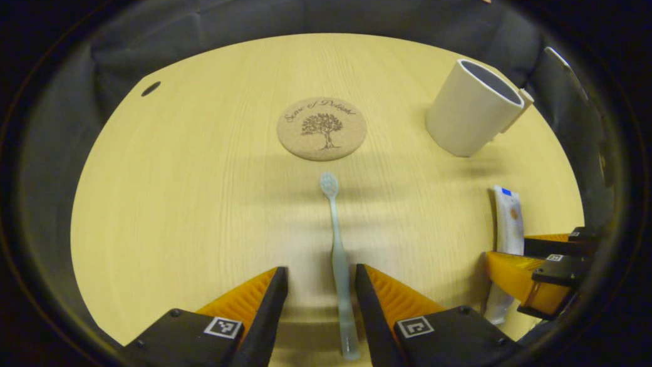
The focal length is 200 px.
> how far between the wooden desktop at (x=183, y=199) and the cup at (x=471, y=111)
Roughly 307 mm in a straight line.
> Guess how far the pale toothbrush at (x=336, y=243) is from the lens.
About 157 mm from the camera.
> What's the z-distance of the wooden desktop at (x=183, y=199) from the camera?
It's about 171 mm away.
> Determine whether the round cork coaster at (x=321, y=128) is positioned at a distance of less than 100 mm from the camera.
no
